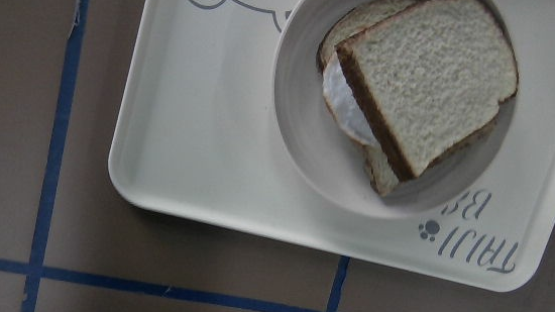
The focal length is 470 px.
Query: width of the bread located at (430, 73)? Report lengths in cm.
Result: Close to 10.9 cm.
